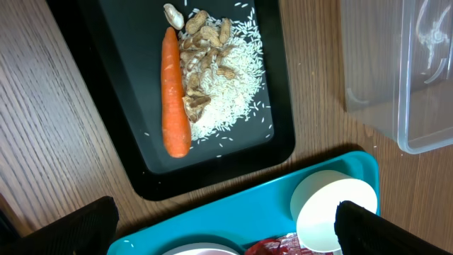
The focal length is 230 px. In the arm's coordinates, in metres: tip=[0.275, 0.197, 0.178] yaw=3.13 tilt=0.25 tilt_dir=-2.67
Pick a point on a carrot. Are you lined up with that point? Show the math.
Carrot: at (175, 120)
Going straight down, the gripper lands at: (193, 110)
Offset right in the picture: about -0.020 m
Offset up in the picture: about -0.011 m
Picture right, in the arm's axes = (cos(yaw), sin(yaw)) = (cos(3.13), sin(3.13)) = (-1.000, 0.012)
Picture up, in the arm's axes = (-sin(yaw), cos(yaw)) = (-0.012, -1.000)
Move = offset right * picture right + offset up * picture up = -0.020 * (-1.000, 0.012) + (-0.011) * (-0.012, -1.000) = (0.020, 0.011) m
Goal = tip + move = (0.275, 0.197) + (0.020, 0.011) = (0.295, 0.208) m
Distance to move = sqrt(0.020^2 + 0.011^2) = 0.023 m
Lined up (within 0.02 m)? 0.023 >= 0.02, so no
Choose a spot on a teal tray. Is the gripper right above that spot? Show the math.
Teal tray: at (248, 218)
Going straight down, the gripper lands at: (193, 110)
Offset right in the picture: about 0.075 m
Offset up in the picture: about -0.178 m
Picture right, in the arm's axes = (cos(yaw), sin(yaw)) = (cos(3.13), sin(3.13)) = (-1.000, 0.012)
Picture up, in the arm's axes = (-sin(yaw), cos(yaw)) = (-0.012, -1.000)
Move = offset right * picture right + offset up * picture up = 0.075 * (-1.000, 0.012) + (-0.178) * (-0.012, -1.000) = (-0.073, 0.179) m
Goal = tip + move = (0.275, 0.197) + (-0.073, 0.179) = (0.202, 0.376) m
Distance to move = sqrt((-0.073)^2 + 0.179^2) = 0.193 m
Lined up (within 0.02 m)? 0.193 >= 0.02, so no
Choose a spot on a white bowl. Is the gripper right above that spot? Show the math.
White bowl: at (329, 188)
Going straight down, the gripper lands at: (193, 110)
Offset right in the picture: about 0.167 m
Offset up in the picture: about -0.107 m
Picture right, in the arm's axes = (cos(yaw), sin(yaw)) = (cos(3.13), sin(3.13)) = (-1.000, 0.012)
Picture up, in the arm's axes = (-sin(yaw), cos(yaw)) = (-0.012, -1.000)
Move = offset right * picture right + offset up * picture up = 0.167 * (-1.000, 0.012) + (-0.107) * (-0.012, -1.000) = (-0.166, 0.109) m
Goal = tip + move = (0.275, 0.197) + (-0.166, 0.109) = (0.109, 0.306) m
Distance to move = sqrt((-0.166)^2 + 0.109^2) = 0.199 m
Lined up (within 0.02 m)? 0.199 >= 0.02, so no
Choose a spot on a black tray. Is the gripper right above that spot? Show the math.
Black tray: at (112, 28)
Going straight down, the gripper lands at: (193, 110)
Offset right in the picture: about -0.074 m
Offset up in the picture: about 0.079 m
Picture right, in the arm's axes = (cos(yaw), sin(yaw)) = (cos(3.13), sin(3.13)) = (-1.000, 0.012)
Picture up, in the arm's axes = (-sin(yaw), cos(yaw)) = (-0.012, -1.000)
Move = offset right * picture right + offset up * picture up = -0.074 * (-1.000, 0.012) + 0.079 * (-0.012, -1.000) = (0.073, -0.080) m
Goal = tip + move = (0.275, 0.197) + (0.073, -0.080) = (0.348, 0.117) m
Distance to move = sqrt(0.073^2 + (-0.080)^2) = 0.108 m
Lined up (within 0.02 m)? 0.108 >= 0.02, so no
